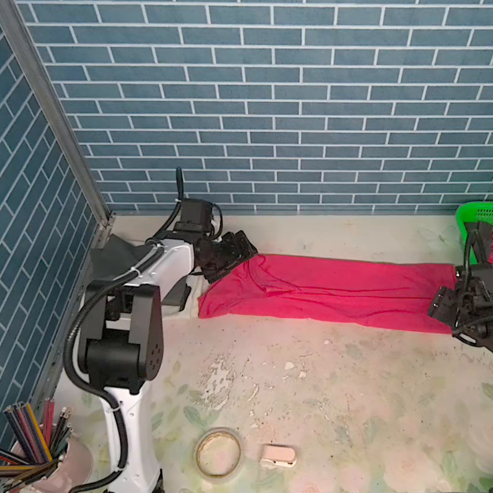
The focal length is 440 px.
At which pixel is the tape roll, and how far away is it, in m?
(219, 452), 0.835 m
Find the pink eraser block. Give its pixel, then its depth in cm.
(272, 452), 80.7 cm
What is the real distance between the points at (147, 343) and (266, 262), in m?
0.58
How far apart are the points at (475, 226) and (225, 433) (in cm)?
76.3
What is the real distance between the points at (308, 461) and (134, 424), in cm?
36.8
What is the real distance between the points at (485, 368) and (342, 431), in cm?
34.8
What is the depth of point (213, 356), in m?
0.96
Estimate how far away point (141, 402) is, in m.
0.59
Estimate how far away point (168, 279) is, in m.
0.67
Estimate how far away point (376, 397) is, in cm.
90.7
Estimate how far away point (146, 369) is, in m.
0.56
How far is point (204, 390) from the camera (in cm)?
91.2
